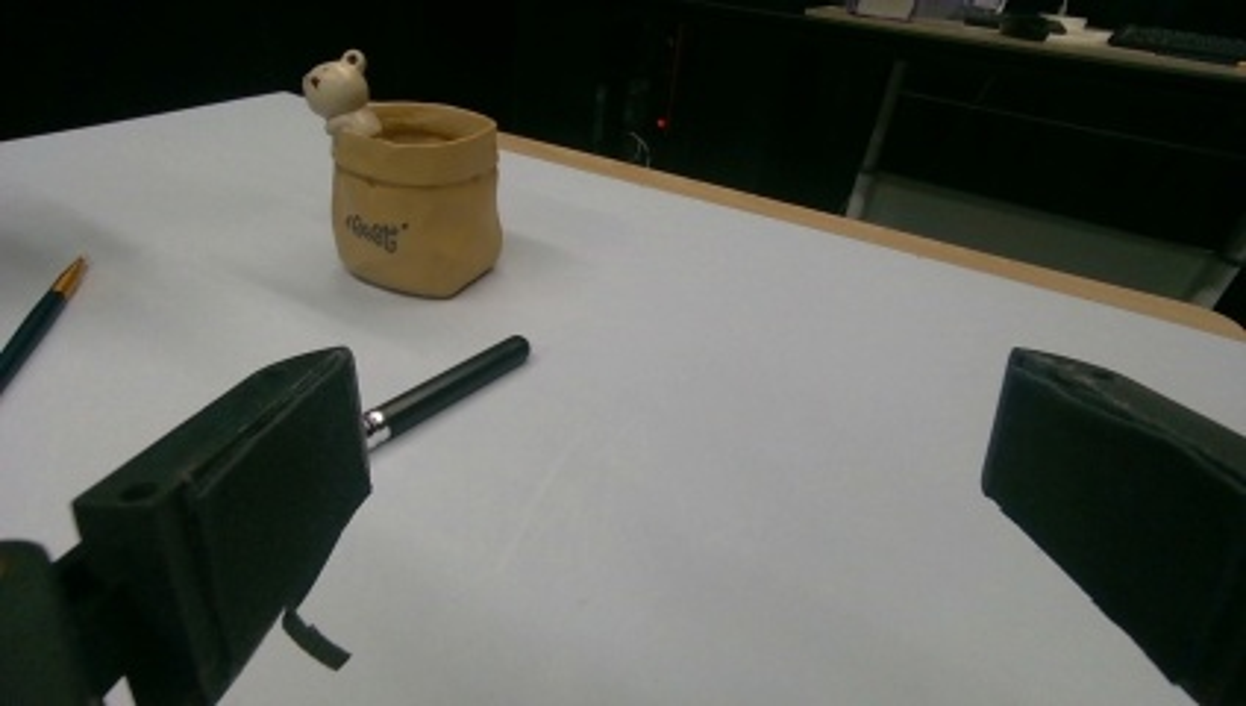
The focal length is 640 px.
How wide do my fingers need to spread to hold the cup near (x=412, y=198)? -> Approximately 3.0 in.
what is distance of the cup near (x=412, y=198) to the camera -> Approximately 11.3 in.
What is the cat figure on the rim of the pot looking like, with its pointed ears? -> Its ears are rounded, like a bear's.
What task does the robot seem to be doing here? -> It seems to be picking up pens, perhaps to put them in the holder.
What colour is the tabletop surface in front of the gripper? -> The tabletop surface is white.
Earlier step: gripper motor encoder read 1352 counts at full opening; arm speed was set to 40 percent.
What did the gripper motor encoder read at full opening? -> 1352 counts
